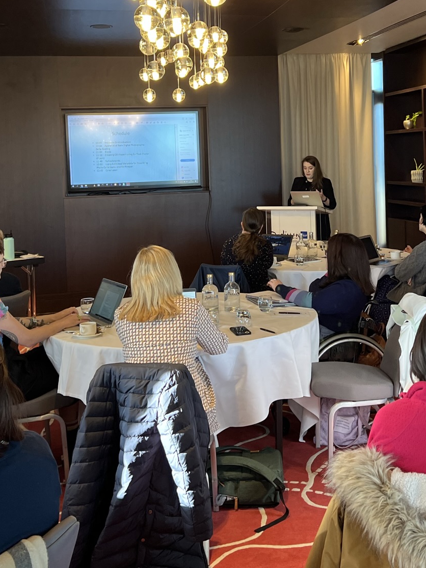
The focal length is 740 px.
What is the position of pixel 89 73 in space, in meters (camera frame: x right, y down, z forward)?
(-1.55, -2.64, 9.09)

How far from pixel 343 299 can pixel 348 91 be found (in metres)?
7.43

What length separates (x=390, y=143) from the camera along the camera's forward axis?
1136 centimetres

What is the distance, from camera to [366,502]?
1640 mm

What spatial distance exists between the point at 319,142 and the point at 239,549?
28.4 feet

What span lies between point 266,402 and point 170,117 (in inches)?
238

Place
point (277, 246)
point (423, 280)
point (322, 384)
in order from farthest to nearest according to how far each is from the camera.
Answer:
point (277, 246) > point (423, 280) > point (322, 384)

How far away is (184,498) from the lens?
307 cm

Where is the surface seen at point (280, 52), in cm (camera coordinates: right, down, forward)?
(88, -304, 937)

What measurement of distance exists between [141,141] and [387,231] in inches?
175

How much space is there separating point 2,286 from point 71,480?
2.14 metres

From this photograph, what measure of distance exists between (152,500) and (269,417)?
6.32ft

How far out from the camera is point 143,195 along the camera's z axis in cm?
936

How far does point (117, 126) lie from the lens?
922 centimetres

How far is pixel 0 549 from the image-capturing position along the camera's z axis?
1.68 metres

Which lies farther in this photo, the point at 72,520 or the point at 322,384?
the point at 322,384

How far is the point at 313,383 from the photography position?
13.6 feet

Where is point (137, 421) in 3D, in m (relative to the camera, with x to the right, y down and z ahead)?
(-0.29, 0.53, 3.00)

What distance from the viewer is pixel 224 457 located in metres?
3.98

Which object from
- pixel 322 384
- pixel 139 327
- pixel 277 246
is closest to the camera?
pixel 139 327

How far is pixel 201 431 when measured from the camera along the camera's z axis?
10.3 feet

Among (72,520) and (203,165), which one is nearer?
(72,520)

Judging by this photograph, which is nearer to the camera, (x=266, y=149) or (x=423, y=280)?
(x=423, y=280)
